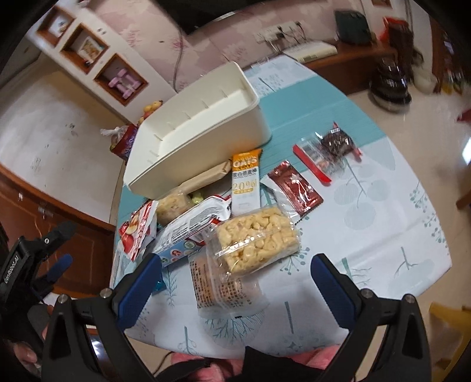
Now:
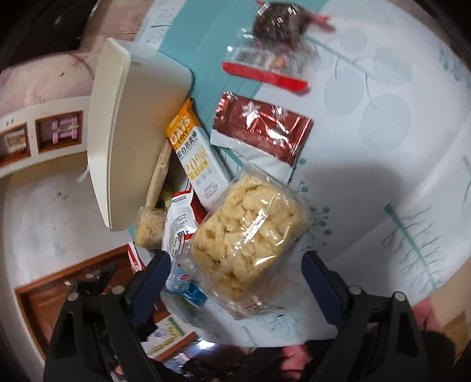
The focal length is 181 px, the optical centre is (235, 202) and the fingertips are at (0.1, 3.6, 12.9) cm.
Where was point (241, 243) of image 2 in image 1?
[258, 237]
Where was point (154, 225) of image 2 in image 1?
[179, 204]
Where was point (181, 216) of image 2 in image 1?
[217, 208]
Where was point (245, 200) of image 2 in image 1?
[271, 217]
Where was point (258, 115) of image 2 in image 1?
[298, 182]
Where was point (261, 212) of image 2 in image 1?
[277, 226]
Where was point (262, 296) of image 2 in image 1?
[242, 285]
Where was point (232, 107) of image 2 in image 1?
[287, 171]
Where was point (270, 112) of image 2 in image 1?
[304, 185]
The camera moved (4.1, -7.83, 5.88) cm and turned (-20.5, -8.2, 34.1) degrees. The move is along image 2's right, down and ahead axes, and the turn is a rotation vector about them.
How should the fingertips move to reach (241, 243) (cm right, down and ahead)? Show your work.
In image 1: (258, 237)
Lens distortion: small
Without the rotation = (258, 237) rotated by (20.5, 8.2, -34.1) degrees = (281, 148)
Shift in y = 148 - 243 = -95 px
Pixels from centre = 148 - 202 = -54 px
Depth = (focal length · move down - pixels from centre · move ahead) / shift = (181 · (-7.83) - (-54) · 5.88) / (-95) = (-1417.23 - (-317.52)) / (-95) = -1099.71 / (-95) = 11.6 cm
Right of the camera = (x - centre x) · depth / focal length = (241 - 235) · 11.6 / 181 = 0.4 cm
Down from the camera = (y - centre y) · depth / focal length = (243 - 202) · 11.6 / 181 = 2.6 cm
Offset = (right, down, depth) - fingertips = (0.4, 2.6, 11.6) - (0.1, 3.6, 12.9) = (0.3, -1.0, -1.3) cm
Is that point where the fingertips would close? maybe
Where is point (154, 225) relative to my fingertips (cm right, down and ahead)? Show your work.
In image 1: (179, 204)
Lens distortion: small
Without the rotation = (179, 204) rotated by (20.5, 8.2, -34.1) degrees = (196, 166)
Shift in y = 166 - 225 = -59 px
Pixels from centre = 166 - 202 = -36 px
Depth = (focal length · move down - pixels from centre · move ahead) / shift = (181 · (-7.83) - (-36) · 5.88) / (-59) = (-1417.23 - (-211.68)) / (-59) = -1205.55 / (-59) = 20.4 cm
Right of the camera ≈ -10.0 cm
Down from the camera ≈ 2.8 cm
Offset = (right, down, depth) - fingertips = (-10.0, 2.8, 20.4) - (0.1, 3.6, 12.9) = (-10.1, -0.8, 7.5) cm
Is that point where the fingertips would close? no
